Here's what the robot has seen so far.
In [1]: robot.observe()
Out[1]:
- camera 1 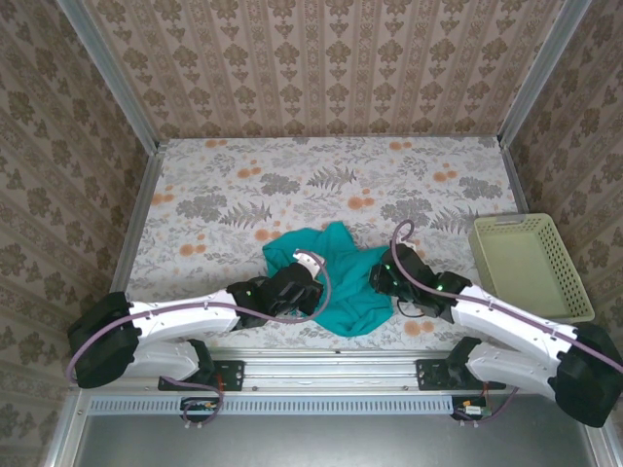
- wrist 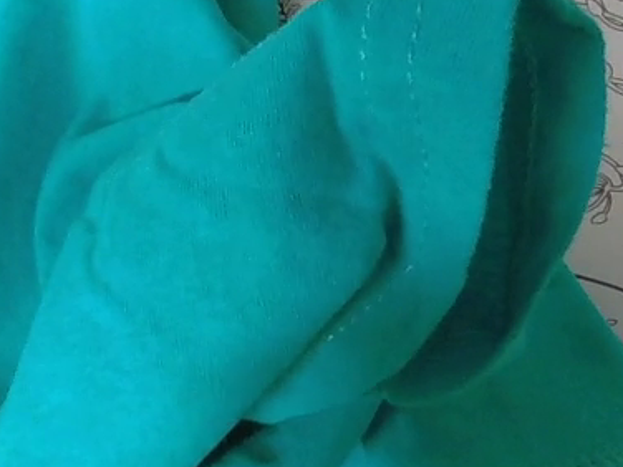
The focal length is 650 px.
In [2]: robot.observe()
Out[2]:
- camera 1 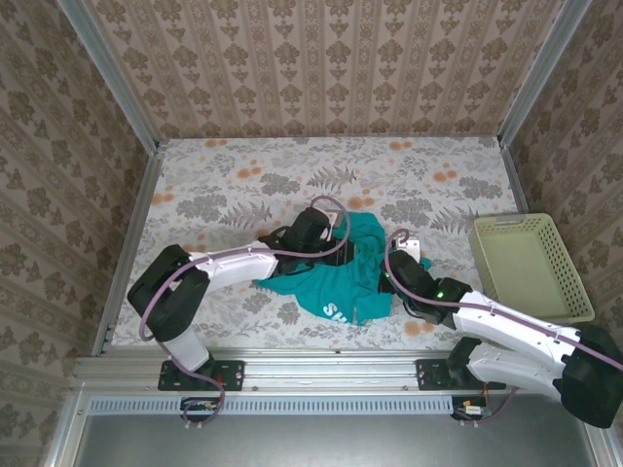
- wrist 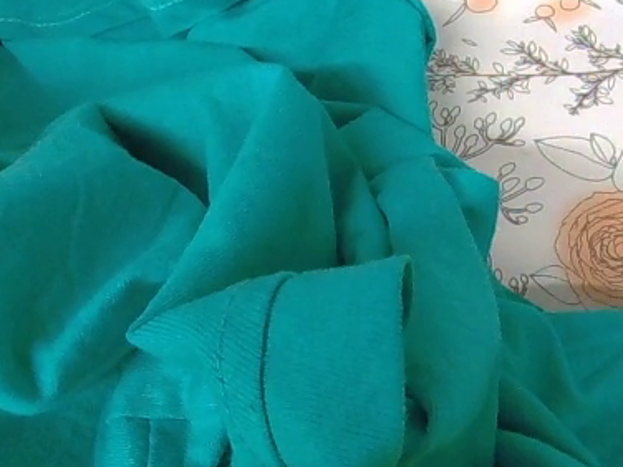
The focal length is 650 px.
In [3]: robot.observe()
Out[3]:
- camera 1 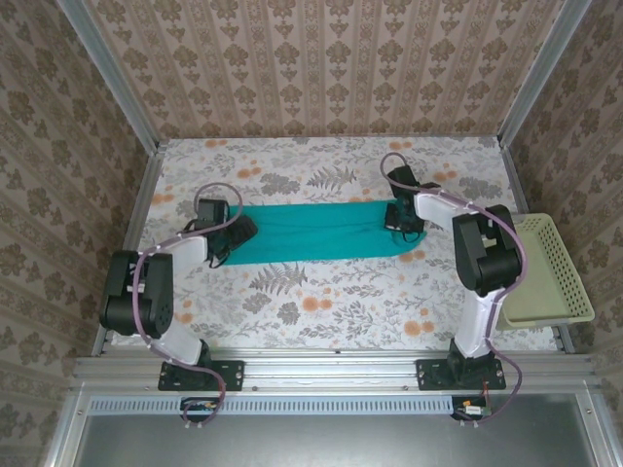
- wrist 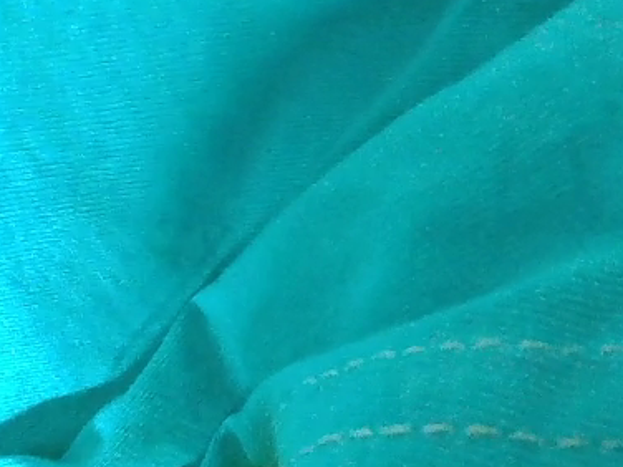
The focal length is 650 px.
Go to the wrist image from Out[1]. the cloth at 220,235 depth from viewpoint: 9.4 centimeters.
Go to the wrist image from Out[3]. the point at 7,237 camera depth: 10.0 centimeters.
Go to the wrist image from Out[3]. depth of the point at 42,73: 9.6 centimeters.
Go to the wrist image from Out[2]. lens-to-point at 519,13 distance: 22.8 centimeters.
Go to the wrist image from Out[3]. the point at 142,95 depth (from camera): 9.6 centimeters.
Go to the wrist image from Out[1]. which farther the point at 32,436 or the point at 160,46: The point at 160,46.
